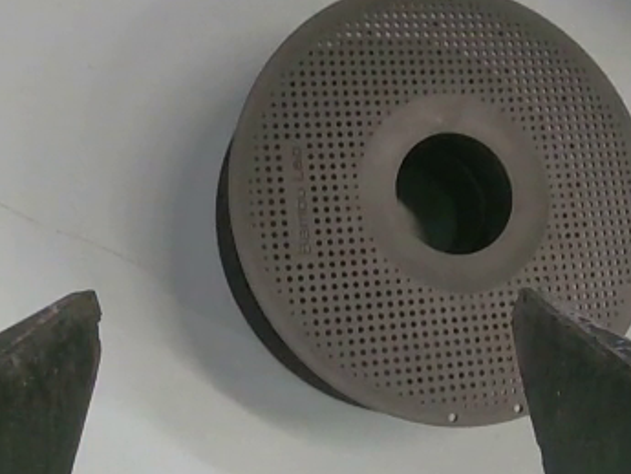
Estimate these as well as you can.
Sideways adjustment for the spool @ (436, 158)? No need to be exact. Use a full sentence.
The horizontal offset in the image from the tool tip to the spool @ (436, 158) is 6 cm right.
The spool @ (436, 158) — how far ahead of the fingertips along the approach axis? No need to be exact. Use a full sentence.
Looking down the gripper's axis, the fingertips are behind the spool @ (436, 158) by 17 cm.
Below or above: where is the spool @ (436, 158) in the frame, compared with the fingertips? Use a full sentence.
In the frame, the spool @ (436, 158) is above the fingertips.
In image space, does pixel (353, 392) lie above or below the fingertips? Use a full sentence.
In the image, pixel (353, 392) is below the fingertips.
